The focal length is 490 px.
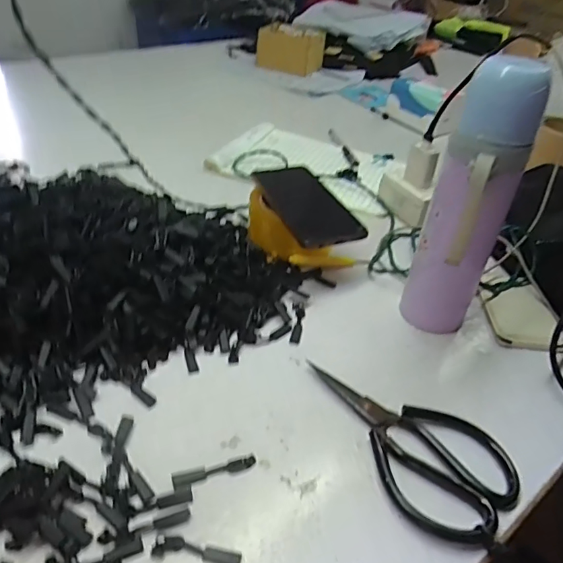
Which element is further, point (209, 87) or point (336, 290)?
point (209, 87)

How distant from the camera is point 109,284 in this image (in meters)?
0.418

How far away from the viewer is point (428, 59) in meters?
1.310

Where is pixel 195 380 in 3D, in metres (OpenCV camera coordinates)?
(-0.073, 0.084, 0.419)

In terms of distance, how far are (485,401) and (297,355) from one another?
0.166m

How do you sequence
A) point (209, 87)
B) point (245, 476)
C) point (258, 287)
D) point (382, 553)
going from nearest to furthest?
point (382, 553) → point (245, 476) → point (258, 287) → point (209, 87)

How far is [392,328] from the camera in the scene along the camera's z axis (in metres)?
0.488

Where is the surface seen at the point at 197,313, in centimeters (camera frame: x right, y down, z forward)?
(-7.5, 2.9, 44.0)

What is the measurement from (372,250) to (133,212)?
28.4 cm

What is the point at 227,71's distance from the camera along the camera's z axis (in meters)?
1.159

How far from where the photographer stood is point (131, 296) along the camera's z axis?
42.0 cm

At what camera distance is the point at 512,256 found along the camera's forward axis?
1.826 feet

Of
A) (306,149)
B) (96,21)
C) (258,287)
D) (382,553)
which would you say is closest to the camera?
(382,553)

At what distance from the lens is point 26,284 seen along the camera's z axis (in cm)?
40.0

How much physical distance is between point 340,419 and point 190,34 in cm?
222.4

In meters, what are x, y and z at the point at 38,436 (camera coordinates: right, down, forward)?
(-0.179, 0.114, 0.363)

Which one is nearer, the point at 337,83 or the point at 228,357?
the point at 228,357

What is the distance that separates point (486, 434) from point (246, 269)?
267 millimetres

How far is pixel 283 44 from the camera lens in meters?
1.116

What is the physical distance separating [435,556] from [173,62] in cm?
122.3

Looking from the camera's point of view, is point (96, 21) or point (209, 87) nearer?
point (209, 87)

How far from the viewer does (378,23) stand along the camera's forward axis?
4.041 ft

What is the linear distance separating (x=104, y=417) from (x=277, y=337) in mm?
167
